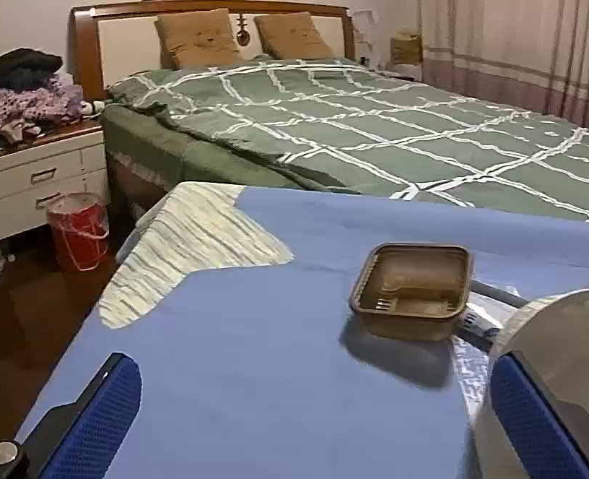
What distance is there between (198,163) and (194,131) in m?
0.195

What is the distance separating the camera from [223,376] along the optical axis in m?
0.234

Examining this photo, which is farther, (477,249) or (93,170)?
(93,170)

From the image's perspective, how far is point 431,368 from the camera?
24.1cm

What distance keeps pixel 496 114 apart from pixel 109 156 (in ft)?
5.885

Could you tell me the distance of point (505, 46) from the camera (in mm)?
2690

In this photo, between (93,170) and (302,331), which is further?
(93,170)

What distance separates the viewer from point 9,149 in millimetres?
1470

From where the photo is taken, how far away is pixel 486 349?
0.254 metres

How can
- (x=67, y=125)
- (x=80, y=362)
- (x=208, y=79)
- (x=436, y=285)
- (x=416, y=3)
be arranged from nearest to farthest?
(x=80, y=362) → (x=436, y=285) → (x=67, y=125) → (x=208, y=79) → (x=416, y=3)

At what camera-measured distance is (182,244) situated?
1.138ft

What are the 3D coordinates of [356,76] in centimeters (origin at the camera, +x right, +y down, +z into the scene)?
(36.1, -96.8, 249.6)

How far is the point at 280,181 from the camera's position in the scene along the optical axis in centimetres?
109.3

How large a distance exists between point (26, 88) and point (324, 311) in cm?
178.6

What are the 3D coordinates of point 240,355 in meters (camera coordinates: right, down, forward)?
(-0.032, 0.067, 0.248)

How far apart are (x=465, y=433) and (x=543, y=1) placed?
3206 mm

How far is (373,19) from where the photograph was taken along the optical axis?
3.058 metres

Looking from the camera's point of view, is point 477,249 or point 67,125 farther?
point 67,125

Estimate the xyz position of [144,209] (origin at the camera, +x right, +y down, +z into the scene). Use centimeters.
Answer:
(-58.5, -11.5, 166.6)

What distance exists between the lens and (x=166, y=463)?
18.1 centimetres

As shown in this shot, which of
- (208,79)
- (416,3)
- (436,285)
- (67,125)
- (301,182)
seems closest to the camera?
(436,285)

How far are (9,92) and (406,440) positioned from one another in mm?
1876

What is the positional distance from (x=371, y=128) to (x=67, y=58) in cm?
151.6
